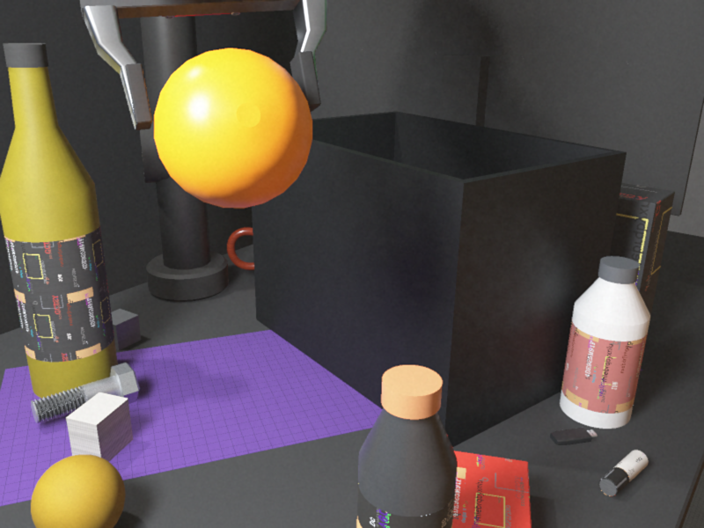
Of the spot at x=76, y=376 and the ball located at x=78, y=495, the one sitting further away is the spot at x=76, y=376.
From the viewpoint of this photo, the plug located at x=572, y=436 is 532 mm away.
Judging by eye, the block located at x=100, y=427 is 487 mm from the camera.
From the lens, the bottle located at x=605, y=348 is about 529 mm away.
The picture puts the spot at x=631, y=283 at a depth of 527 mm.
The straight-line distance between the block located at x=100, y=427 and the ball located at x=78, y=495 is 93 mm.
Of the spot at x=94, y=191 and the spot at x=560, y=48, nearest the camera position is the spot at x=94, y=191.
